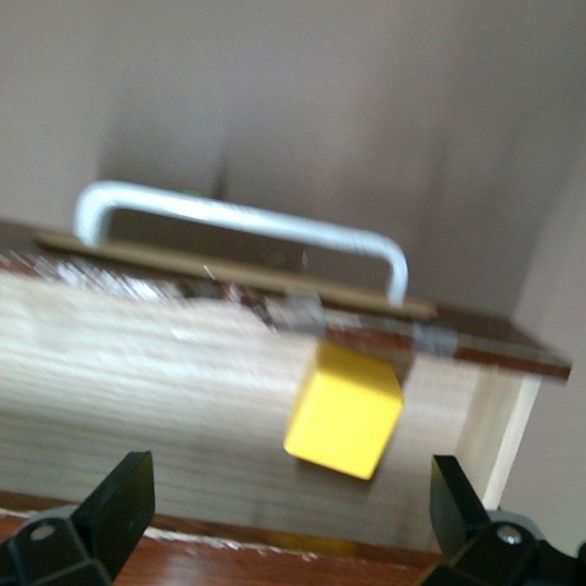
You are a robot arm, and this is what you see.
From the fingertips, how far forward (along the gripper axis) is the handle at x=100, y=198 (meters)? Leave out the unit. 0.083
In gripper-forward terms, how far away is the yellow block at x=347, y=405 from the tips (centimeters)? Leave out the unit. 10.0
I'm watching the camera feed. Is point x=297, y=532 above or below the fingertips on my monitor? Below
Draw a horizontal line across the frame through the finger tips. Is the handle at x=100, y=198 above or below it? Above
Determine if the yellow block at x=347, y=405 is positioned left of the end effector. No
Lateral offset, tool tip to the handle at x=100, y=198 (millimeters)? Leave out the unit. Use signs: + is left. 101
